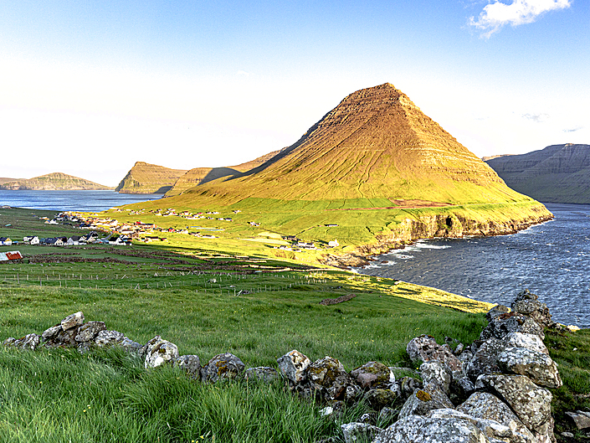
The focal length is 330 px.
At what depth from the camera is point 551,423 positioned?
6638mm

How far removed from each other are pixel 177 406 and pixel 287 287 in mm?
56823

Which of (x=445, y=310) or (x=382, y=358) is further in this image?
(x=445, y=310)

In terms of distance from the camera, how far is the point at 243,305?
37.5 m

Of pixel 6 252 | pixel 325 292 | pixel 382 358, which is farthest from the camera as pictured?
pixel 6 252

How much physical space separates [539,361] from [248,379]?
6.60 meters

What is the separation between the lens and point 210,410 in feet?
17.9

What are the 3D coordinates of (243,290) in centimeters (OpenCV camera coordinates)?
(-863, 1177, 5483)

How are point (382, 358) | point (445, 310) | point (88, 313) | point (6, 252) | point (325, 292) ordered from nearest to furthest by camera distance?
point (382, 358), point (88, 313), point (445, 310), point (325, 292), point (6, 252)

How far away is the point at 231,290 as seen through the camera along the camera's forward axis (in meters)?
54.1

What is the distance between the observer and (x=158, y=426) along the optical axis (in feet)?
16.9

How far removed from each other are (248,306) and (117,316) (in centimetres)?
1625

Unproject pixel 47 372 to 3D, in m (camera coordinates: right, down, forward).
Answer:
(-5.41, 3.33, 6.96)

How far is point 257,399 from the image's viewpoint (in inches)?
233

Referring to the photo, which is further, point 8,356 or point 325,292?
point 325,292

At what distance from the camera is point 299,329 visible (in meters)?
25.0

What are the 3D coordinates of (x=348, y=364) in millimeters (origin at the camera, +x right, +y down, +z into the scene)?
(1909, 5275, 12057)

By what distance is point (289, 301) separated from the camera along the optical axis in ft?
149

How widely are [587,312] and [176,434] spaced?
83.6 meters

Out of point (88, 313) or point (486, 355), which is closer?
point (486, 355)

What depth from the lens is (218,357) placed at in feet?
26.7

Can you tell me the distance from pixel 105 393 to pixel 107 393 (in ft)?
0.09

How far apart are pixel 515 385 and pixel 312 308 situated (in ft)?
112
